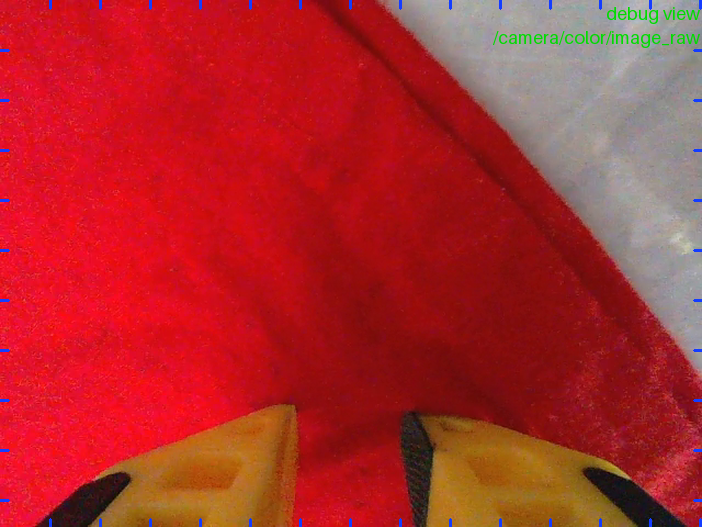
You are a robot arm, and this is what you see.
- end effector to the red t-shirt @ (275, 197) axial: 0.8 centimetres
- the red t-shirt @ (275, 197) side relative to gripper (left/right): left
